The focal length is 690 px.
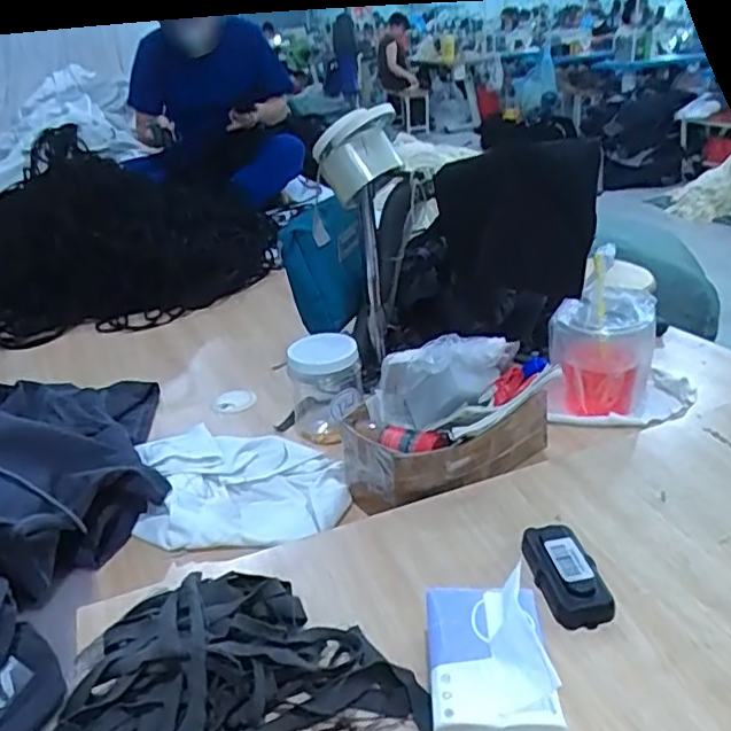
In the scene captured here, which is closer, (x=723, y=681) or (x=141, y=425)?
(x=723, y=681)

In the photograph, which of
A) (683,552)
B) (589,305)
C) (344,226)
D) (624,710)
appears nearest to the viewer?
(624,710)

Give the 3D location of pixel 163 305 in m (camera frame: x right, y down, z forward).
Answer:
(-0.396, -0.117, 1.350)

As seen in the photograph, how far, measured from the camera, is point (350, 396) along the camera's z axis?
89.5 cm

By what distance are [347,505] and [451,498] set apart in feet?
0.41

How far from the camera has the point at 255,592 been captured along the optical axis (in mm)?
555

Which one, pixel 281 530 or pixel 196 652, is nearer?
pixel 196 652

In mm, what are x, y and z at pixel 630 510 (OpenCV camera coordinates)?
(266, 145, 690)

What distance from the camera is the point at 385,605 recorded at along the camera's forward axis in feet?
2.03

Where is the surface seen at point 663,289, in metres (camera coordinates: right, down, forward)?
(0.991, -0.252, 2.284)

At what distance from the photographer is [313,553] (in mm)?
666

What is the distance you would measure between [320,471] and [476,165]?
429mm

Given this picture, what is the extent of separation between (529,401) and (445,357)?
0.364 feet

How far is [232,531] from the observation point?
757 millimetres

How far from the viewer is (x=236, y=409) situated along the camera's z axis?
39.57 inches

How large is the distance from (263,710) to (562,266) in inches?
28.57

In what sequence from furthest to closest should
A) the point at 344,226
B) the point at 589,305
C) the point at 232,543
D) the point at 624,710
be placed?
the point at 344,226 > the point at 589,305 > the point at 232,543 > the point at 624,710

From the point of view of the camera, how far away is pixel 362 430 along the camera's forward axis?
78.6 centimetres

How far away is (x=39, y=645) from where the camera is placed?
62.2cm

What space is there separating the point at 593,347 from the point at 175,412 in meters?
0.61

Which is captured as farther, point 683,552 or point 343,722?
point 683,552

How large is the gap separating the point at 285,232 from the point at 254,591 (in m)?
0.53

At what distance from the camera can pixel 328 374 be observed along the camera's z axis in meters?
0.89
